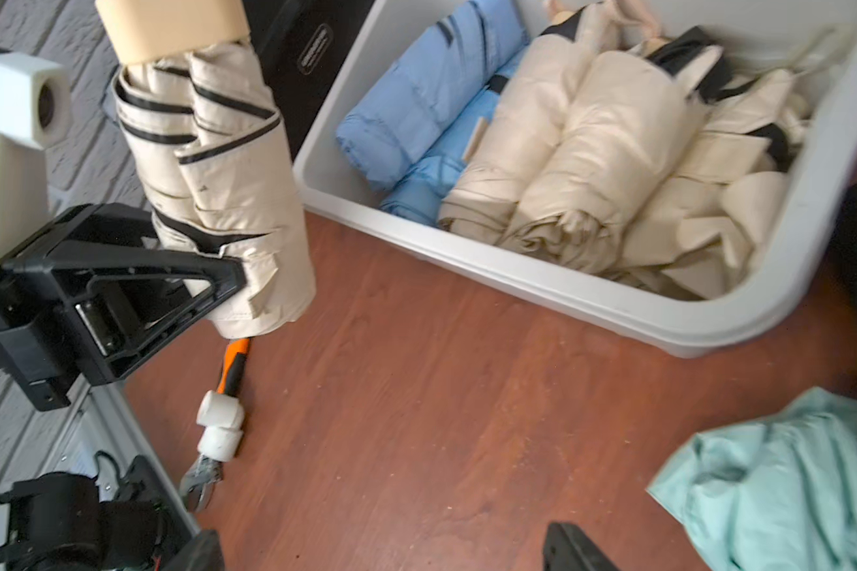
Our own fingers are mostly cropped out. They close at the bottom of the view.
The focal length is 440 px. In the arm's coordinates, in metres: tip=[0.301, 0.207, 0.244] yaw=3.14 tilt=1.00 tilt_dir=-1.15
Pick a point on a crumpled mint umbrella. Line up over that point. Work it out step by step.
Crumpled mint umbrella: at (842, 528)
Spot straight below the gripper: (591, 524)
Offset right in the image ≈ 0.106 m
Offset up in the image ≈ 0.003 m
Image right, in the arm's axes = (cos(yaw), sin(yaw)) = (cos(3.14), sin(3.14)) = (-1.000, 0.002)
Image up, in the arm's axes = (-sin(yaw), cos(yaw)) = (-0.002, -1.000)
Move = offset right × image right + offset up × image up = 0.106 × (-1.000, 0.002) + 0.003 × (-0.002, -1.000) = (-0.106, -0.003) m
Goal = tip + move = (0.301, 0.207) + (-0.106, -0.003) = (0.195, 0.204) m
Length of the move = √((-0.106)² + (-0.003)²) = 0.106 m
Lined up already (within 0.02 m)? 0.106 ≥ 0.02, so no
